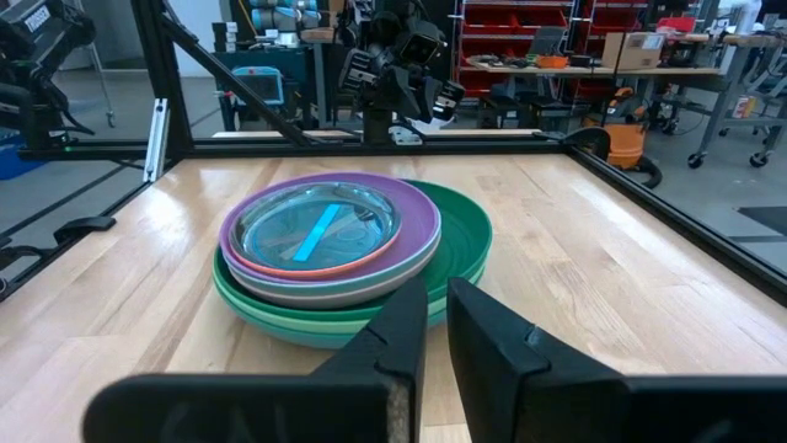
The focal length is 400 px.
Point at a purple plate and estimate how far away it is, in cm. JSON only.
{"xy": [419, 211], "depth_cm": 31.4}
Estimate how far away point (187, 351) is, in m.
0.263
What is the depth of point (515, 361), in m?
0.062
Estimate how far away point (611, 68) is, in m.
2.930
